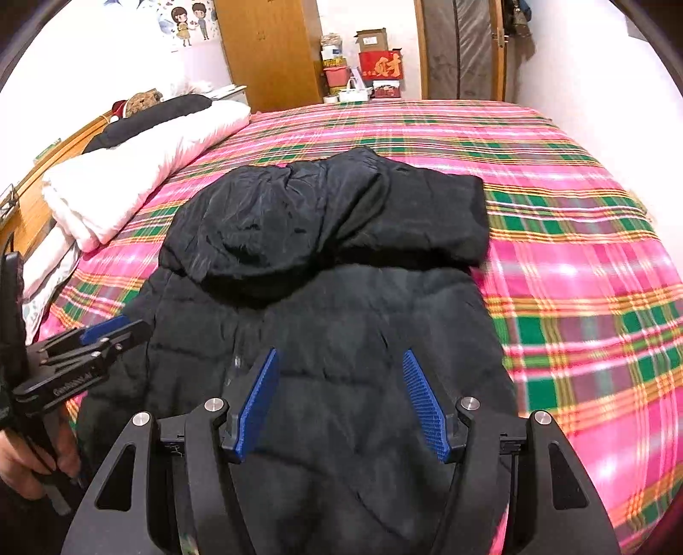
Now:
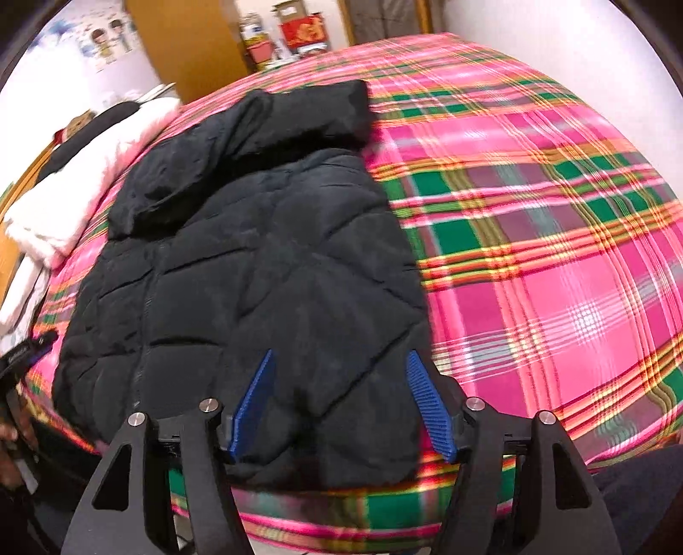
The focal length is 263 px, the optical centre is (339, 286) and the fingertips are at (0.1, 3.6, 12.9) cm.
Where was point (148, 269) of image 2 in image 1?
[225, 349]
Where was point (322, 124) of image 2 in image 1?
[449, 240]
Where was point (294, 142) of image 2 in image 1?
[417, 250]
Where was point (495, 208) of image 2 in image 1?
[574, 367]
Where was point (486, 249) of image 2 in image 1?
[560, 408]
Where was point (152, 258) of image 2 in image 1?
[232, 338]
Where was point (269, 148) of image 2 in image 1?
[389, 248]
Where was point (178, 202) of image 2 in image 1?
[270, 279]
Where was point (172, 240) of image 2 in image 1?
[260, 325]
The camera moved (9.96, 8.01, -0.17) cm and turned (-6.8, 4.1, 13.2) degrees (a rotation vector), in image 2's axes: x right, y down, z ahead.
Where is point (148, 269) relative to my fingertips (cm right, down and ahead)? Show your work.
In image 1: (225, 349)
Lens distortion: too large to triangulate
Depth ≈ 23.8 cm
Right of the camera ≈ -21.5 cm
Down from the camera ≈ -2.0 cm
Offset = (right, down, depth) - fingertips = (-21.5, -2.0, 23.8) - (0.1, 3.6, 12.9) = (-21.6, -5.6, 10.9) cm
Between the fingers? no
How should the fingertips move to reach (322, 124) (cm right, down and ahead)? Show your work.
In image 1: (449, 240)
Lens distortion: too large to triangulate
Depth ≈ 25.3 cm
Right of the camera ≈ -2.0 cm
Down from the camera ≈ -18.1 cm
Offset = (right, down, depth) - fingertips = (-2.0, -18.1, 25.3) - (0.1, 3.6, 12.9) = (-2.1, -21.7, 12.4) cm
Between the fingers? no
